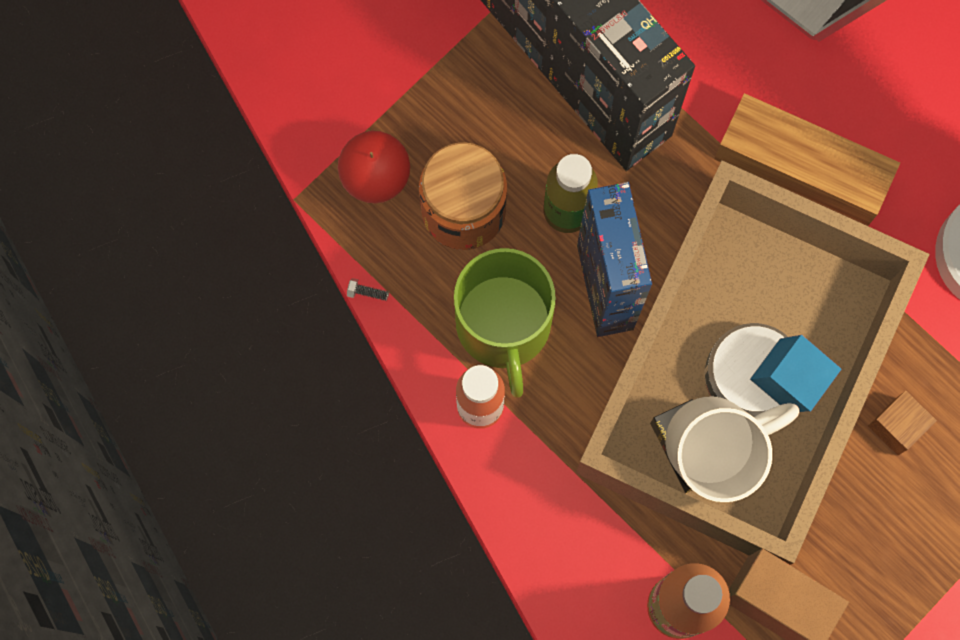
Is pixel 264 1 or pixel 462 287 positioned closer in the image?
pixel 462 287

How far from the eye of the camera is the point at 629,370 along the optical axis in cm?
151.5

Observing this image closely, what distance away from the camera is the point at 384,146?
157.6 centimetres

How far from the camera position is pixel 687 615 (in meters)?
1.401

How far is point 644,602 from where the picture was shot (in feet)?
5.072

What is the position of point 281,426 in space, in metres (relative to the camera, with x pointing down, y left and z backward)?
(0.137, 0.256, -2.247)

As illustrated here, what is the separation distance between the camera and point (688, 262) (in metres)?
1.536

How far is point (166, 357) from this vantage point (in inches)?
89.26

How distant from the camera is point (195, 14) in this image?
1668 millimetres

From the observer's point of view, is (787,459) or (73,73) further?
(73,73)

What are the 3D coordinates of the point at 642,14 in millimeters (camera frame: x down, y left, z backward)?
(-257, -137, -1469)

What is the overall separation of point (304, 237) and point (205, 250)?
0.431 ft

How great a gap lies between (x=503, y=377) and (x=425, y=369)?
0.235 ft

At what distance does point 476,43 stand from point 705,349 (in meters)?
0.364

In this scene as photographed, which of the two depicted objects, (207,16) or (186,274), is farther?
(186,274)

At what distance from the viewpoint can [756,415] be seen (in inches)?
60.90

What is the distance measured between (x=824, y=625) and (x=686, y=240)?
35.2 cm
